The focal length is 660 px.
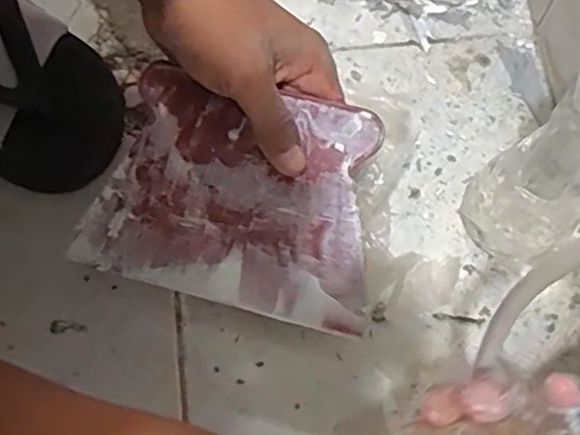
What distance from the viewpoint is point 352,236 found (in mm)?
366

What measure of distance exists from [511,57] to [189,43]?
27.9cm

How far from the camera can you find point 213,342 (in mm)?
425

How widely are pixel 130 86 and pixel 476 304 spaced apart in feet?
0.944

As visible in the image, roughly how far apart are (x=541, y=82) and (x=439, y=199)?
12.4 centimetres

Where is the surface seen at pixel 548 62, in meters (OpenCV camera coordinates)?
(0.190, -0.114, 0.489)

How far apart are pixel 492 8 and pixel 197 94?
26.9 cm

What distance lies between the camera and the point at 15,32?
44.9cm

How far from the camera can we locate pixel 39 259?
440 millimetres

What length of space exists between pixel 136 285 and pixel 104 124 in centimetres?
11.0

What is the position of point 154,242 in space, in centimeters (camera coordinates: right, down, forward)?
(-7.7, 1.4, 37.5)

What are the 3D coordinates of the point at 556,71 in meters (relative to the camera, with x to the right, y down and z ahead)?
(0.193, -0.106, 0.483)

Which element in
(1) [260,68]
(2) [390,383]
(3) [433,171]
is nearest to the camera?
(1) [260,68]

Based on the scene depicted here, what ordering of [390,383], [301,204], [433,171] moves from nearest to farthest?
[301,204] < [390,383] < [433,171]

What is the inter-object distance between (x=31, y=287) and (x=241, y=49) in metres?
0.222

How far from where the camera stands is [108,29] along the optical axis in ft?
1.633

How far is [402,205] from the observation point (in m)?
0.458

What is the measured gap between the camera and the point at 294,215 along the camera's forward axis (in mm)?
368

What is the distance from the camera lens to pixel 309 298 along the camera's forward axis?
371 millimetres

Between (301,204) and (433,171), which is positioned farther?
(433,171)

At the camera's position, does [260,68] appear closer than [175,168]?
Yes

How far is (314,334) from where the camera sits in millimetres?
428

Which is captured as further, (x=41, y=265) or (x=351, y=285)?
(x=41, y=265)
